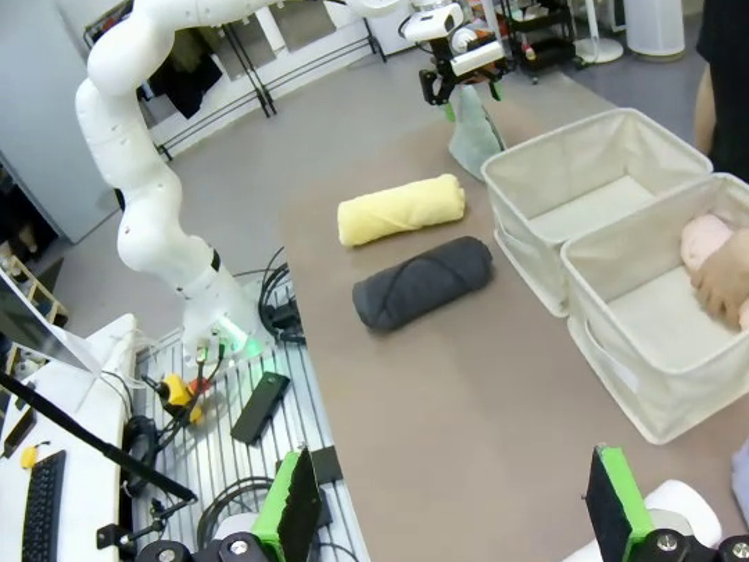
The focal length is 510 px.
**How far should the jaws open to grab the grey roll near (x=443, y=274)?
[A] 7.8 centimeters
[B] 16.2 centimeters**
[A]

